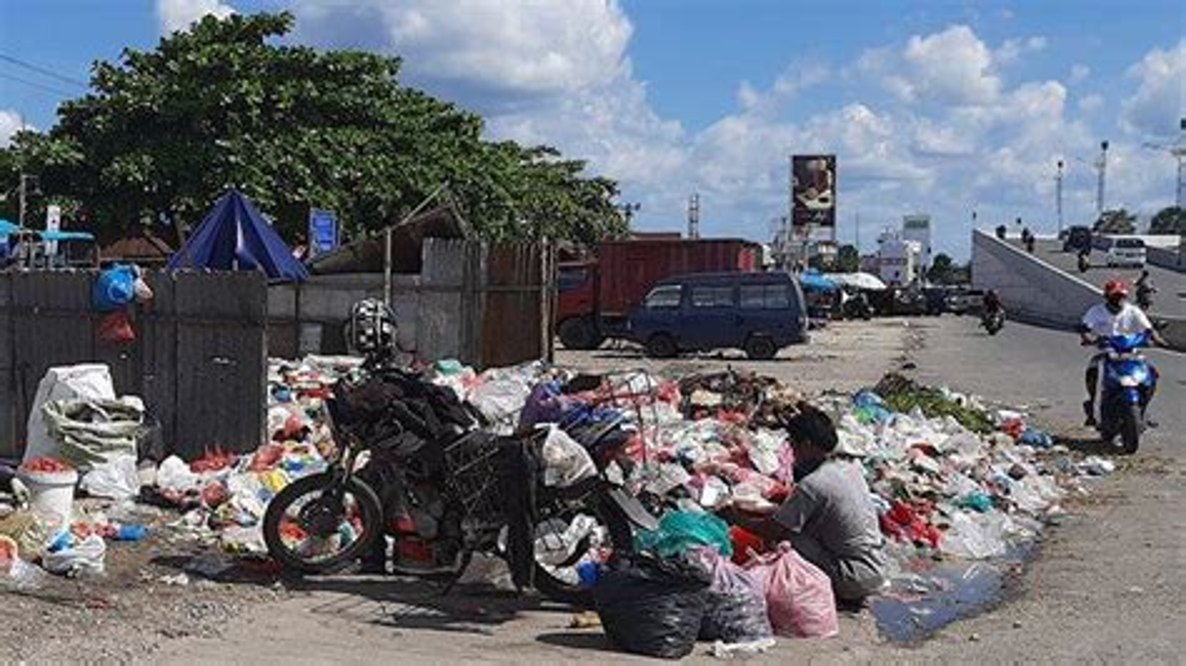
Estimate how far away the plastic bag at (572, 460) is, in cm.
714.5
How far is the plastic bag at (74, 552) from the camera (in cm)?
753.5
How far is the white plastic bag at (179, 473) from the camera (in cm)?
989.1
